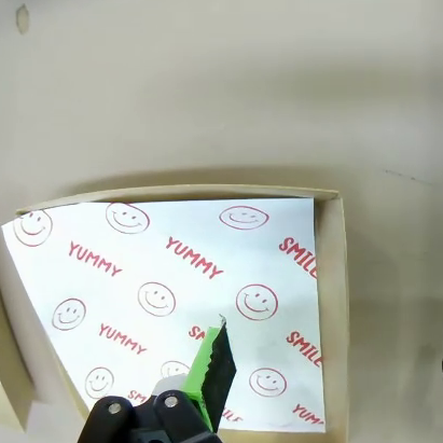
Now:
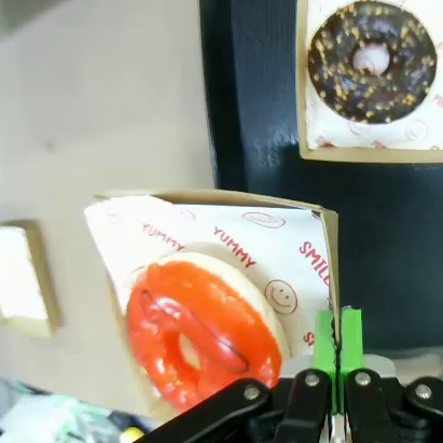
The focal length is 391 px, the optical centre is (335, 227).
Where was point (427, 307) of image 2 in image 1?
out of view
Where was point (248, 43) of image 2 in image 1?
out of view
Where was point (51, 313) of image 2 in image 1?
[13, 383]
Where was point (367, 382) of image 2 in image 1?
on the gripper
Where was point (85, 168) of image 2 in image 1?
[112, 53]
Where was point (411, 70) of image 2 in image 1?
out of view
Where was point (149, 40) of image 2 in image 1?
out of view
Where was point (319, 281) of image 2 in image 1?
moved
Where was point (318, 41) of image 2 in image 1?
out of view
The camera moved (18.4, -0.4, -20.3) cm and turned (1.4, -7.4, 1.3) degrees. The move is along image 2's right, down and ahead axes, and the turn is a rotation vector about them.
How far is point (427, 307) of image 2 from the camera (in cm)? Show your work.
Match in image 1: out of view, so can't triangulate
Estimated depth ≈ 33.5 cm
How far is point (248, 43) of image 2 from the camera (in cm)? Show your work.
Match in image 1: out of view, so can't triangulate
Estimated depth ≈ 29.5 cm
